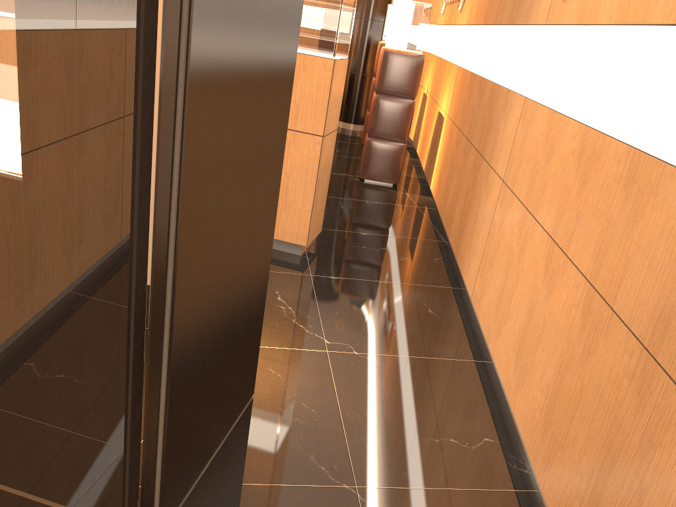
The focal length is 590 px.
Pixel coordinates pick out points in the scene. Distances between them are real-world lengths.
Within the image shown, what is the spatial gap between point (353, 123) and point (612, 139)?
7.97 m

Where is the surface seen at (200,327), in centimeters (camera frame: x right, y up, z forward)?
(-20, -11, 85)

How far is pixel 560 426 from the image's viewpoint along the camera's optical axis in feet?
7.40

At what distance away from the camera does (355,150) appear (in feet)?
27.6

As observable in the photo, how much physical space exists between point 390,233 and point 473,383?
230cm

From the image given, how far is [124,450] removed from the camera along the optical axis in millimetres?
735

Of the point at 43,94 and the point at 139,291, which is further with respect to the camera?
the point at 139,291

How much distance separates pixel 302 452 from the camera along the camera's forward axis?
2464 mm

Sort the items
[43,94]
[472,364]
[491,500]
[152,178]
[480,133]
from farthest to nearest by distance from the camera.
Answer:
[480,133]
[472,364]
[491,500]
[152,178]
[43,94]

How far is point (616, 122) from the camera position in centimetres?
222

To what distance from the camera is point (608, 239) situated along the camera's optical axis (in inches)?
83.3

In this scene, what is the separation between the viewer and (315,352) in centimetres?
322

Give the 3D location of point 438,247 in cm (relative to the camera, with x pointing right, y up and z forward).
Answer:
(88, 6, 514)

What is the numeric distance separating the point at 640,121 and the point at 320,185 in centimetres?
256

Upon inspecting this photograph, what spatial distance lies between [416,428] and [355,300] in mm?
1295

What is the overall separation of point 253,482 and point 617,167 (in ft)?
5.94

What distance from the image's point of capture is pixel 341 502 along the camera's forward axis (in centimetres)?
225

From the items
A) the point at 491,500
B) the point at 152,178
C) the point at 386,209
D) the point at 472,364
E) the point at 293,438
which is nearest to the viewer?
the point at 152,178

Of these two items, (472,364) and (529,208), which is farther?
(472,364)

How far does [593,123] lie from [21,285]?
8.06 feet

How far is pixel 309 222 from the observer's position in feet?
14.1

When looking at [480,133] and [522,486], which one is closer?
[522,486]

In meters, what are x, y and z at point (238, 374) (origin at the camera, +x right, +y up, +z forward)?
(-0.19, -0.23, 1.10)
